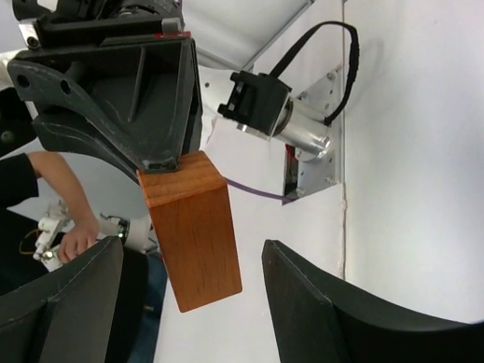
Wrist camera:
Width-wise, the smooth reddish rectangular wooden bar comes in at 2.9 cm.
